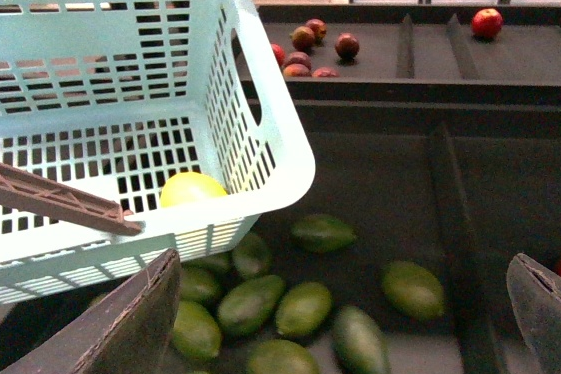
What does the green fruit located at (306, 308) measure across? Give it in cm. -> I'd say 7.7 centimeters.
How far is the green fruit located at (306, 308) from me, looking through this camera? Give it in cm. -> The depth is 46.3 centimeters.
